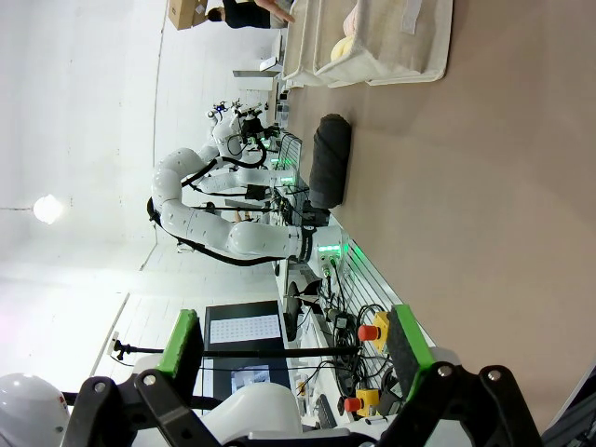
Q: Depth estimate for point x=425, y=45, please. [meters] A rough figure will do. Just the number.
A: 0.37
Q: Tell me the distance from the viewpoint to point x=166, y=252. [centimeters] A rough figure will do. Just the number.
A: 499
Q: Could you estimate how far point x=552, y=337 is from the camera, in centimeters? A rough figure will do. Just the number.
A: 22
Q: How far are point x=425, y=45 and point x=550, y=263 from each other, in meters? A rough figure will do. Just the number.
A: 0.31
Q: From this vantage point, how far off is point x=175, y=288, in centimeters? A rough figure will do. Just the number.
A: 421
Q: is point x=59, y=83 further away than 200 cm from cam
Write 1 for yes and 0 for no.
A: 1
